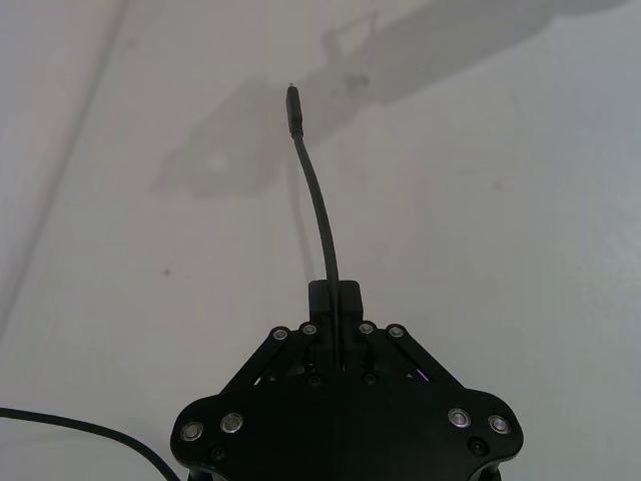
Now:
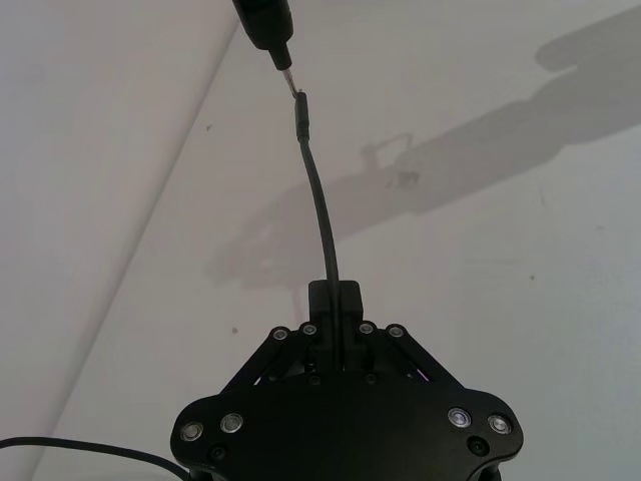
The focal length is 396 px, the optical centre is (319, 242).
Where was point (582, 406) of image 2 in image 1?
[548, 324]
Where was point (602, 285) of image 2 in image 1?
[574, 189]
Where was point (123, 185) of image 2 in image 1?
[35, 115]
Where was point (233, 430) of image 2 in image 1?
on the gripper
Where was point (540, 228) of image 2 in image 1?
[506, 131]
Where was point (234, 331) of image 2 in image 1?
[163, 269]
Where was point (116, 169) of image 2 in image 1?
[23, 95]
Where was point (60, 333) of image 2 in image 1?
out of view
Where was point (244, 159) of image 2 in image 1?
[173, 76]
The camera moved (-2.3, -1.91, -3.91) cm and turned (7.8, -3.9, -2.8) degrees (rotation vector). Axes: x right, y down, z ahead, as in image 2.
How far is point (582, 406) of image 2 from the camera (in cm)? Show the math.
In image 1: (548, 324)
Lens distortion: small
Corrected for the turn = (548, 324) rotated by (-7.8, 3.9, 2.8) degrees = (590, 400)
Shift in x = 590 - 582 = 8 px, too small to triangulate
Depth by eye: about 19.9 cm
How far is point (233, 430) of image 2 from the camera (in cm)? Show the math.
In image 1: it moves with the camera, so can't triangulate
Depth by eye: about 10.7 cm
